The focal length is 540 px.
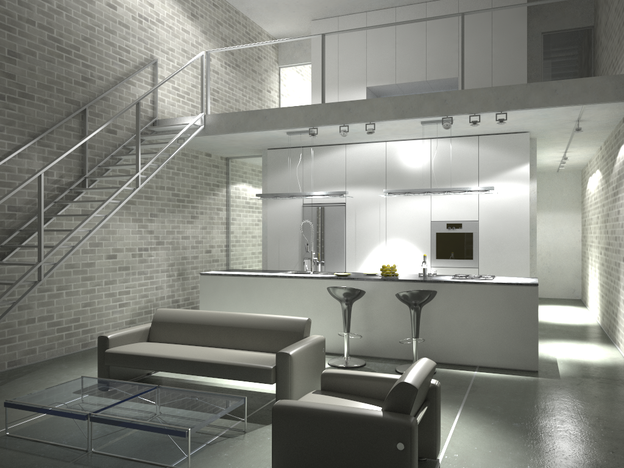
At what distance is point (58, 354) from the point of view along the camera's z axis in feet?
22.0

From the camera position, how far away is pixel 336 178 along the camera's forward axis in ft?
29.0

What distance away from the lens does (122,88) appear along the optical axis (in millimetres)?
7738

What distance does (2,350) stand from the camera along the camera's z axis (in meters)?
5.99

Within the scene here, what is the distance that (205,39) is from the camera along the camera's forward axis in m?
9.71

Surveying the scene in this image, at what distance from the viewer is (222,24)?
10.2 meters

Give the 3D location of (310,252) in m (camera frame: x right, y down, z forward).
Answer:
(-0.03, 0.31, 8.98)

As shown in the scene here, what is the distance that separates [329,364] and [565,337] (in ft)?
12.8

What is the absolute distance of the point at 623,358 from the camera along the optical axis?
662cm

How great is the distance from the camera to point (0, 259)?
234 inches

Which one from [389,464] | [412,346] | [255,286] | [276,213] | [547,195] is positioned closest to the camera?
[389,464]

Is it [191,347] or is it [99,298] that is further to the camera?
[99,298]

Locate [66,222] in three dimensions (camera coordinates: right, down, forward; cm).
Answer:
(-310, -14, 680)

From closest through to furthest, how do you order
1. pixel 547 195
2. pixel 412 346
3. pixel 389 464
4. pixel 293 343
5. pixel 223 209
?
pixel 389 464
pixel 293 343
pixel 412 346
pixel 223 209
pixel 547 195

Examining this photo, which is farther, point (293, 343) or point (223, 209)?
point (223, 209)

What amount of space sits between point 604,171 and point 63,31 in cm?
810

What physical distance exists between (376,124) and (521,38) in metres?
4.38

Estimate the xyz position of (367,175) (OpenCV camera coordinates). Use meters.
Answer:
(0.88, -0.94, 8.65)

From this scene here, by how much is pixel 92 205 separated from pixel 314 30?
636cm

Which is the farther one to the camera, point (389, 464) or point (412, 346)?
point (412, 346)

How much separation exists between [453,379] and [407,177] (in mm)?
3647

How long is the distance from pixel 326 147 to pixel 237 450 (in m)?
5.95

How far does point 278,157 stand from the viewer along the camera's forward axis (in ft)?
30.3
